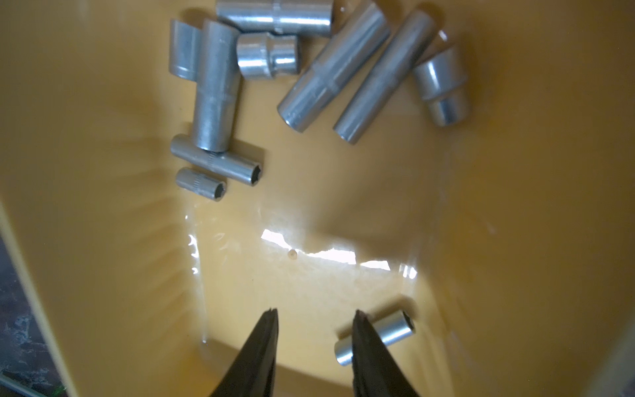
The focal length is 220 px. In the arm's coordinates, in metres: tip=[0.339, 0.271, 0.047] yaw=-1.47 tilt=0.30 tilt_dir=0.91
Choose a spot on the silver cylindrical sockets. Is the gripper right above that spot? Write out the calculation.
Silver cylindrical sockets: pixel (215, 89)
Going straight down, the gripper lands at: (326, 277)
Gap right in the picture ≈ -0.046 m
Gap up in the picture ≈ 0.089 m
Picture right, in the arm's axes = (cos(yaw), sin(yaw)) = (cos(-1.47), sin(-1.47)) = (0.101, -0.995)
Picture up, in the arm's axes = (-sin(yaw), cos(yaw)) = (0.995, 0.101)
Move = gap right * picture right + gap up * picture up = -0.046 * (0.101, -0.995) + 0.089 * (0.995, 0.101) = (0.084, 0.055) m
Target = tip + move = (0.339, 0.271) + (0.084, 0.055) = (0.423, 0.326) m
Length of the move = sqrt(0.084^2 + 0.055^2) = 0.100 m
Lined up (within 0.02 m)? 0.100 >= 0.02, so no
